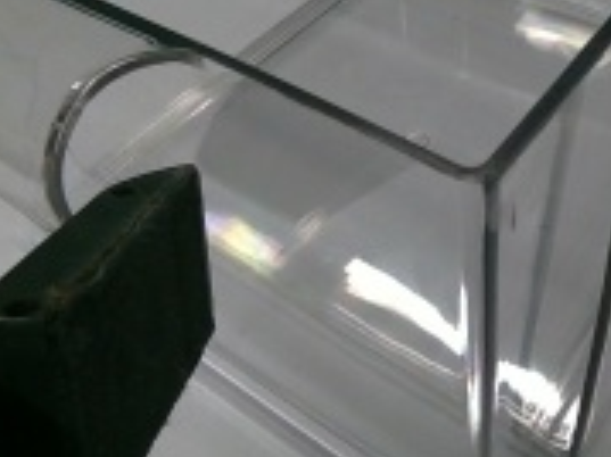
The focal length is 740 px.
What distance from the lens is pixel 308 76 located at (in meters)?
0.241

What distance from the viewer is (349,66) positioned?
0.240m

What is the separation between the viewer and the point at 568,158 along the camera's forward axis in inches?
3.11

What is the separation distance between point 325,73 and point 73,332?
0.183 m

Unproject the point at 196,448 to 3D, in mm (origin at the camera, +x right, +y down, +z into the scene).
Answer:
(-22, 47, 168)

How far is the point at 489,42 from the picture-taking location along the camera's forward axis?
0.773 ft

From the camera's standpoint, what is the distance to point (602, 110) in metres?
0.075

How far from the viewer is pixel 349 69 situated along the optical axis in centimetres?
23.9

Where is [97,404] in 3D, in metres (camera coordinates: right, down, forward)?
(-0.019, 0.016, 0.073)

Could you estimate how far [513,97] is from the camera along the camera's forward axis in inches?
8.61

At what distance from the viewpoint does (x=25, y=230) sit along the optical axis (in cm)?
21.8

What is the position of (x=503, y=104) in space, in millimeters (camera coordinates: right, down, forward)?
(60, -38, 217)

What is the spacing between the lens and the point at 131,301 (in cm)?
7.8
